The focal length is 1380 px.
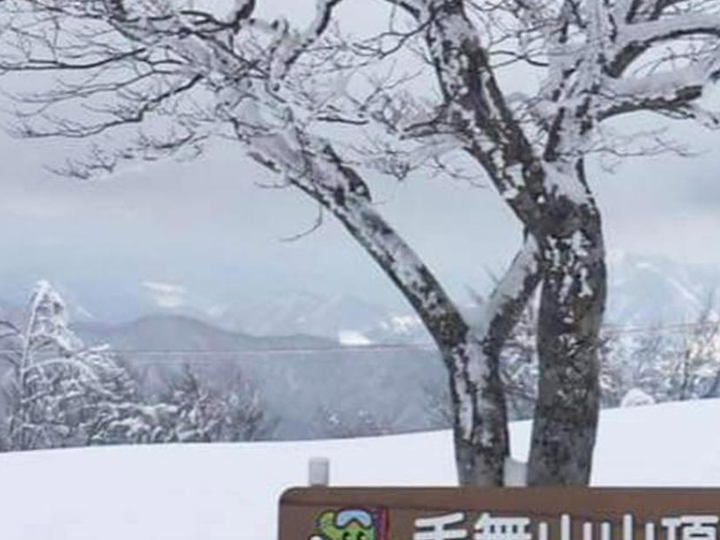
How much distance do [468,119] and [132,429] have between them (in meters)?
27.0

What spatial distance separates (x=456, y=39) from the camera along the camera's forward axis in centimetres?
607

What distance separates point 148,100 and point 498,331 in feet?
6.81

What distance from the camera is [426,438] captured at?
47.9 feet

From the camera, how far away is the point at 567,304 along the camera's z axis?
6314mm

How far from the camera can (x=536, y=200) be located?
6.29m

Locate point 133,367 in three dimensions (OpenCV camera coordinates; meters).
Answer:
(-5.55, 2.39, 35.50)

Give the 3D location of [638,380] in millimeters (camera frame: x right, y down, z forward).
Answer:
(7004, 2800, 34364)

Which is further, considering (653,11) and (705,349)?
(705,349)

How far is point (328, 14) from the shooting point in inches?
269

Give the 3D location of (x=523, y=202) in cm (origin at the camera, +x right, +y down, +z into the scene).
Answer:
(75, -31, 631)

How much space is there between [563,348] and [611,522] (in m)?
1.98

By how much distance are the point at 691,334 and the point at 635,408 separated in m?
20.3

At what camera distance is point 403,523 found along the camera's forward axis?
4.46 m

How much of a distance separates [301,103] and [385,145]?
573 millimetres

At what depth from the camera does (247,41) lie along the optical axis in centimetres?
658

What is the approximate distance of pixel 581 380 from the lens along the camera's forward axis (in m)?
6.34

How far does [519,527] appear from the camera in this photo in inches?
174

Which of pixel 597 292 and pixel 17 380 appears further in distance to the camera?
pixel 17 380

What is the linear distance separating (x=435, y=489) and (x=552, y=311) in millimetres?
2002
